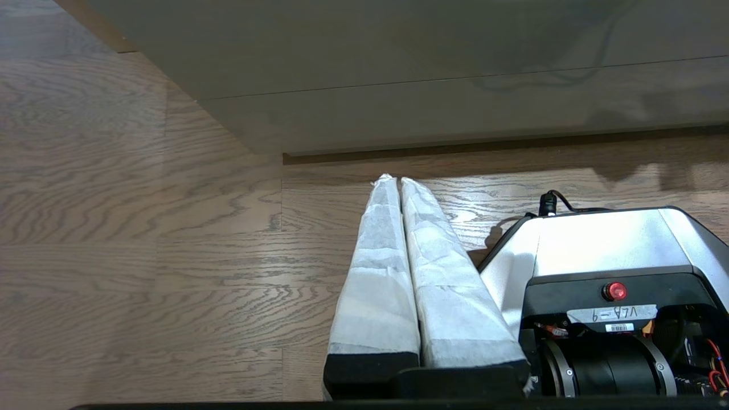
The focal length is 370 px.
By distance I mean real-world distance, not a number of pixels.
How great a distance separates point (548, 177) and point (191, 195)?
84.7cm

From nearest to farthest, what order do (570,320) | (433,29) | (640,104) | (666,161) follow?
(433,29)
(570,320)
(640,104)
(666,161)

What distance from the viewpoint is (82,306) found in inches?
34.29

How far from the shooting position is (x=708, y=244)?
56.0 cm

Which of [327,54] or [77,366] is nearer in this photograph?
[327,54]

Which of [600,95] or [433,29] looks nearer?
[433,29]

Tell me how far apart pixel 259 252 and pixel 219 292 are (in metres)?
0.128

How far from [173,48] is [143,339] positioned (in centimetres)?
67.9

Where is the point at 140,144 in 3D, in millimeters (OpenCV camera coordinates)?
(-572, -169, 937)

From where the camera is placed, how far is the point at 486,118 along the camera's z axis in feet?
2.313

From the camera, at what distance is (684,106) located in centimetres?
68.6

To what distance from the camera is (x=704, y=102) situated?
0.681 m

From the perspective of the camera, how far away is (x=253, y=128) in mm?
687

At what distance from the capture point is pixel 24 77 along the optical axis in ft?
3.300

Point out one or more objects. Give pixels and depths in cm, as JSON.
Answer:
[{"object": "wood floor", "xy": [142, 228], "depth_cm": 89.2}]

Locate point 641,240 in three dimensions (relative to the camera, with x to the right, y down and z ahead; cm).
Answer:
(42.7, 4.6, 56.7)

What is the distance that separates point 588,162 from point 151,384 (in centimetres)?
111.0

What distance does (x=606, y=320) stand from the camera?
55.7 cm
